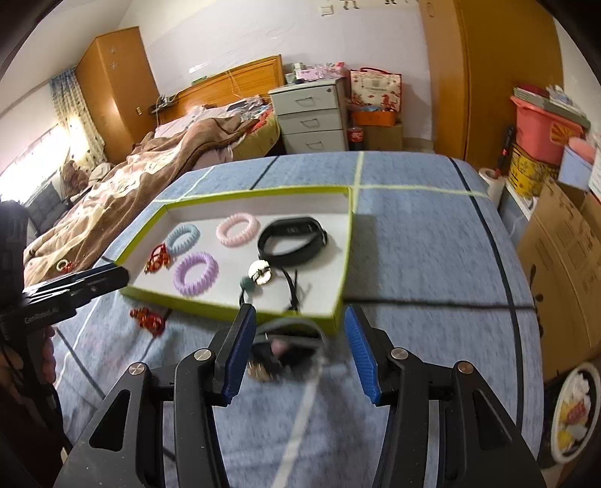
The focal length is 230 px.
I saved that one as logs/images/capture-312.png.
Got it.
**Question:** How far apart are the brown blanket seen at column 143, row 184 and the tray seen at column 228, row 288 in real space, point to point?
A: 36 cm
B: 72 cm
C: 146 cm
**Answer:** B

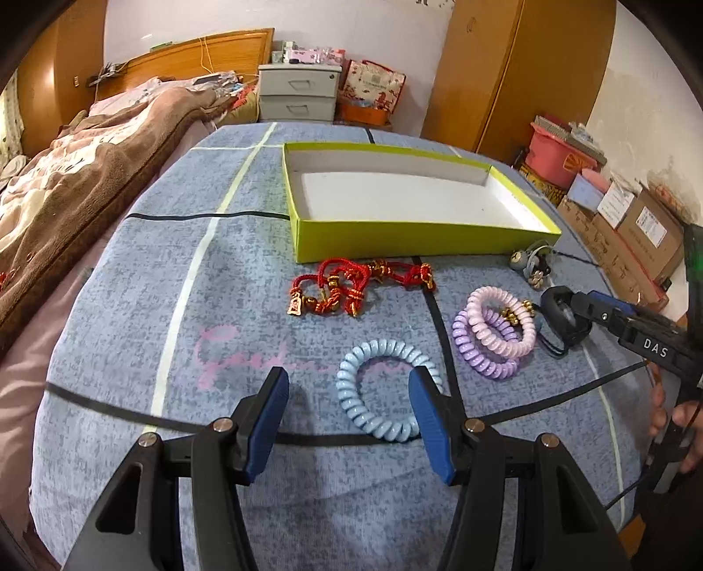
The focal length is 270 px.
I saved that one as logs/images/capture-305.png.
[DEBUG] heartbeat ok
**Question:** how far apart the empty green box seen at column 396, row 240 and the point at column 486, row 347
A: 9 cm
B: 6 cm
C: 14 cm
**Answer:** A

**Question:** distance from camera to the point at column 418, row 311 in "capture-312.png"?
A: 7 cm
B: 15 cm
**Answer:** B

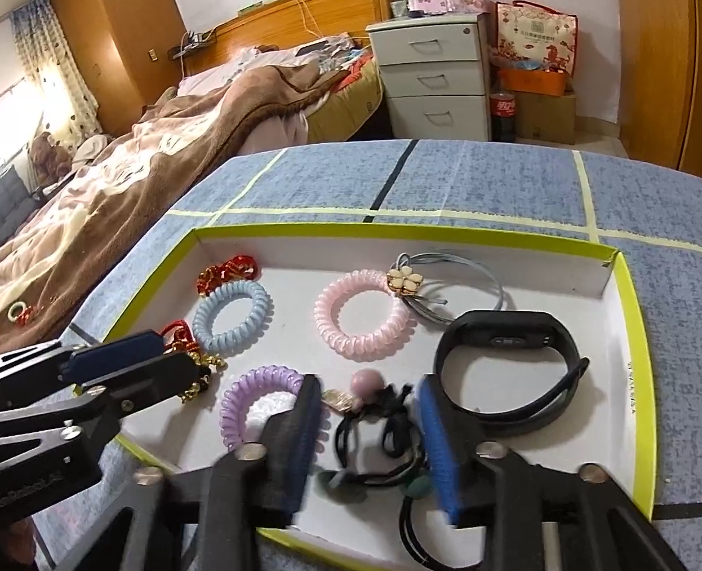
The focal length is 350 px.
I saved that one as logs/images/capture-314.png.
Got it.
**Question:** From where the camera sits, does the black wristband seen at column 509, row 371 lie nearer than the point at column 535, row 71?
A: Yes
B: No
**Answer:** A

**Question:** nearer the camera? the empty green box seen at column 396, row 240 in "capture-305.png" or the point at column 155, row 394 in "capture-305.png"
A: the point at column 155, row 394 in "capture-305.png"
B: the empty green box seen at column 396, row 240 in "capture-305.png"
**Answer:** A

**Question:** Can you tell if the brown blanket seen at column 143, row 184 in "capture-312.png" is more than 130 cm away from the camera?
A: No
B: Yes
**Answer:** A

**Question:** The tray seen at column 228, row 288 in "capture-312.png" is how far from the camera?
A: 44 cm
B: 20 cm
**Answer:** B

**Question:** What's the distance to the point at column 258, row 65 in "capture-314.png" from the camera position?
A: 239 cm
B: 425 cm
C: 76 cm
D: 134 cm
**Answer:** D

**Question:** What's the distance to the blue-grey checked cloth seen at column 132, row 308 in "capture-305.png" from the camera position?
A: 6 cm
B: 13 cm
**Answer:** B

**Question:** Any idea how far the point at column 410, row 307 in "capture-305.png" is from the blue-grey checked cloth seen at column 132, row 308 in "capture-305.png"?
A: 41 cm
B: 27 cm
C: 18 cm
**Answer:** C

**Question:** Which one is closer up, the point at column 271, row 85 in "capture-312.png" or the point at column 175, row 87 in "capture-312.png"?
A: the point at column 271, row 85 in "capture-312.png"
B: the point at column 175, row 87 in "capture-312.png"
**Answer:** A

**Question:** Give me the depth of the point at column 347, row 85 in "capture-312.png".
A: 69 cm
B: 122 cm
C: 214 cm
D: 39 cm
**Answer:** B

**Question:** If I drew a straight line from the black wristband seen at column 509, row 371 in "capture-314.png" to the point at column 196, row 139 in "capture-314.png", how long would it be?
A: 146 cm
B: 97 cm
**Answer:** B

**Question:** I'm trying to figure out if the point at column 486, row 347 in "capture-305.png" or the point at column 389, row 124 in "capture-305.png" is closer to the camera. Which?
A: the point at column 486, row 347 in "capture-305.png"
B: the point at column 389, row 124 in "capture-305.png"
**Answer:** A

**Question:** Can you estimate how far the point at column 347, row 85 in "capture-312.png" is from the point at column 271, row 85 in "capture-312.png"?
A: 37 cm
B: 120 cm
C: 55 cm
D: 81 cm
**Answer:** C

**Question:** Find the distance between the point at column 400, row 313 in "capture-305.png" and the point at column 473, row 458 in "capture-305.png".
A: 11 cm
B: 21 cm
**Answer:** A

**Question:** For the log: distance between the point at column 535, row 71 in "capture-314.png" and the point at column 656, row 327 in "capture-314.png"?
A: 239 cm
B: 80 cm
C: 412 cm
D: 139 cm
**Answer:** D

